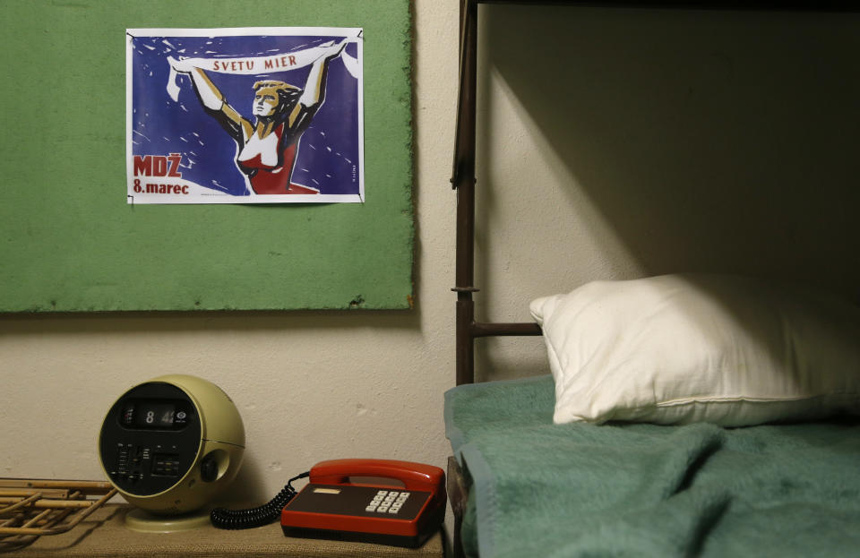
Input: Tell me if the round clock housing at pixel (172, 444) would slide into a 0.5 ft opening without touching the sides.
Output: No.
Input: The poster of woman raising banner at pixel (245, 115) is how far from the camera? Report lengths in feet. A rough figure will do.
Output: 5 ft.
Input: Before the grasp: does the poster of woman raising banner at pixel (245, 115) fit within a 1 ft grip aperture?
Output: No.
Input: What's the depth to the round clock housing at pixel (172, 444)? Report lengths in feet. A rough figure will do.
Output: 5 ft.
